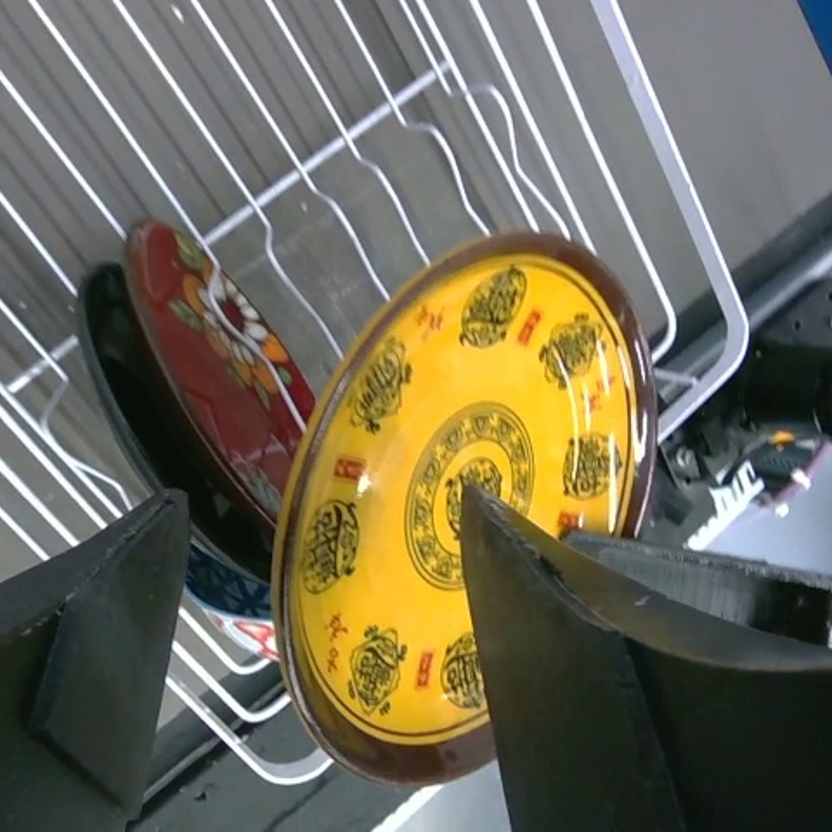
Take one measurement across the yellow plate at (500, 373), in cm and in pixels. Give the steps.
Real size ≈ 14.5 cm
Edges: (309, 728), (603, 266)
Size in pixels = √((603 − 309)² + (728 − 266)²) = 548 px
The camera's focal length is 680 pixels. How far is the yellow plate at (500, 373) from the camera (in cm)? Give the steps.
Depth = focal length × real size / size in pixels = 680 × 14.5 / 548 = 18.0 cm
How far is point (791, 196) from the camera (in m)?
0.483
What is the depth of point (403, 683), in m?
0.186
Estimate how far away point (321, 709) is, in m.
0.163
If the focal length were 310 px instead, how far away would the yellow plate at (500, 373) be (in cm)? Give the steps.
Depth = focal length × real size / size in pixels = 310 × 14.5 / 548 = 8.2 cm
